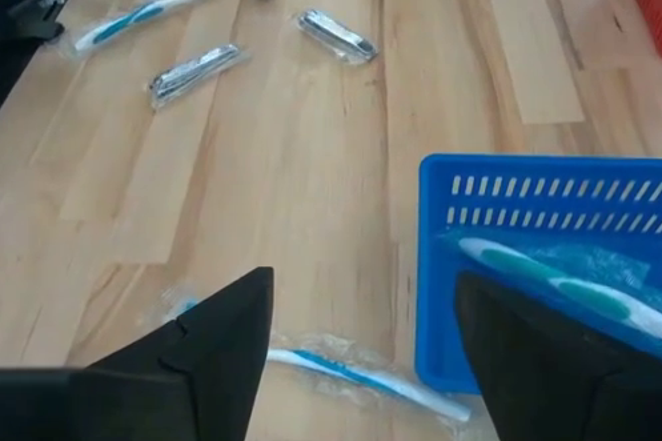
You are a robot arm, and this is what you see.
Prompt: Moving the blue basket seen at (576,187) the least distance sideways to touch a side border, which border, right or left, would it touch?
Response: right

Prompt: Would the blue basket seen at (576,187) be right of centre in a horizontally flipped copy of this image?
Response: no

